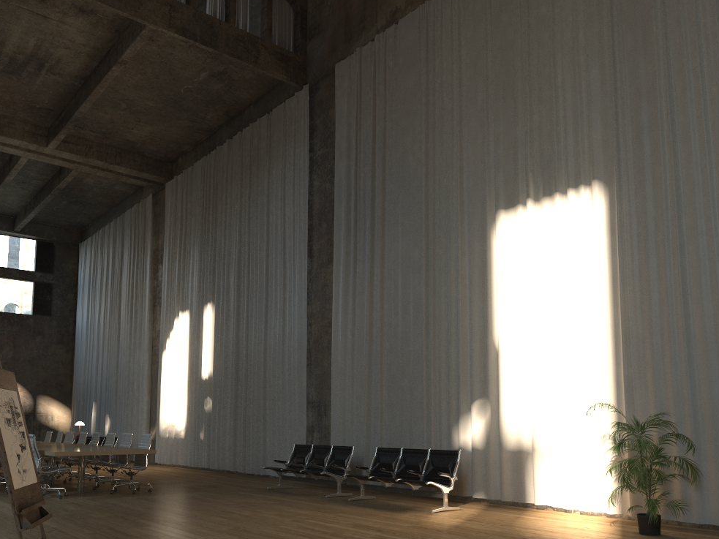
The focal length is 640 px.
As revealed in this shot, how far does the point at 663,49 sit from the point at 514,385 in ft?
15.5

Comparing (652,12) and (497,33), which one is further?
(497,33)

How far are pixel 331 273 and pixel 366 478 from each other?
16.3 feet

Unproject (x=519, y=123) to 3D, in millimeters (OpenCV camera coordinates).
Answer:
(2406, -2157, 10015)

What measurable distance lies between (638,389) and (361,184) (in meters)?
6.81

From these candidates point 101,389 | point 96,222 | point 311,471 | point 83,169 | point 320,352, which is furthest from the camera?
point 96,222

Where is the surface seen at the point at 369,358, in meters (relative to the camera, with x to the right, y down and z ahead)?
(0.19, 1.65, 11.79)

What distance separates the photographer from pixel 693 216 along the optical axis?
7.70m

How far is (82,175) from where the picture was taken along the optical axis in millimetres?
21824

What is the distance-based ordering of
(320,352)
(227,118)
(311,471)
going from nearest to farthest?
(311,471), (320,352), (227,118)

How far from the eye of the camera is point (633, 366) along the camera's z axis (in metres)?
7.93

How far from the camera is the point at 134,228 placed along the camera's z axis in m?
22.3

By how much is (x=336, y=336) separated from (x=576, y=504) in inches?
232

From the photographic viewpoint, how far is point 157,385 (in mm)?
19573

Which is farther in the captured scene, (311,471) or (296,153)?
(296,153)

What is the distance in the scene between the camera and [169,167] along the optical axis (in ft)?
68.1

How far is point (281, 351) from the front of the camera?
1407 cm

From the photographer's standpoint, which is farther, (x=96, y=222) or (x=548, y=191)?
(x=96, y=222)

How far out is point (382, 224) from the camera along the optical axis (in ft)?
39.7

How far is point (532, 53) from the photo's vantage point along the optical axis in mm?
10111

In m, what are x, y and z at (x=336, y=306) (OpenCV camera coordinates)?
(-0.45, 0.75, 12.83)

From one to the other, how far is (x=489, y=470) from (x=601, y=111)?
17.2 ft

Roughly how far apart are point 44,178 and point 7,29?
28.6 feet
